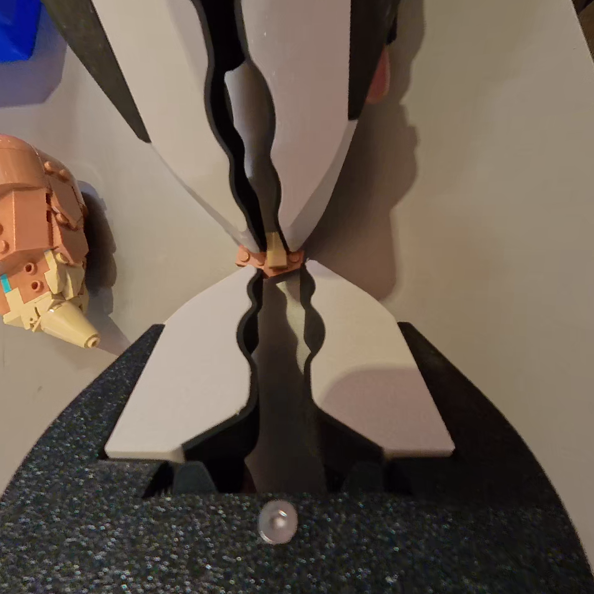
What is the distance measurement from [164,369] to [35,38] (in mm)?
241

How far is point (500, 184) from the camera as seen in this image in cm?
14.5

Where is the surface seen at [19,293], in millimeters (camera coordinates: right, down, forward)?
(-116, -1, 134)

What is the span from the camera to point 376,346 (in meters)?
0.09

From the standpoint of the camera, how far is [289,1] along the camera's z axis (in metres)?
0.08

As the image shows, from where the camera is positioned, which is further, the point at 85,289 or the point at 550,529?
the point at 85,289

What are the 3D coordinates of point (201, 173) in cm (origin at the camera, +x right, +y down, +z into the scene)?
(-3.2, -4.0, 10.9)

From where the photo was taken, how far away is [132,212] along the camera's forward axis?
0.549ft

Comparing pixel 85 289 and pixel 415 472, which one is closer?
pixel 415 472

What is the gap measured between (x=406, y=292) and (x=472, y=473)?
90mm

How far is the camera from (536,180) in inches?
5.66

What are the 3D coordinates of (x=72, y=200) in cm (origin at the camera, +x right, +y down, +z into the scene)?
(-10.3, -4.4, 14.8)

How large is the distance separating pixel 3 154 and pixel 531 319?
21.7cm

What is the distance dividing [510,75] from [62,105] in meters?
0.23

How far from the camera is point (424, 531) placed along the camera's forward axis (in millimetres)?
50

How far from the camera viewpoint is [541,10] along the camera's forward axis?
153mm

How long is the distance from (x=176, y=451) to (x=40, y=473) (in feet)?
0.08

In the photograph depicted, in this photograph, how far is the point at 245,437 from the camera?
73 millimetres

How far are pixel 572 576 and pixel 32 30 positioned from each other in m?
0.31

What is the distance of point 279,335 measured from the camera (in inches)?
5.85
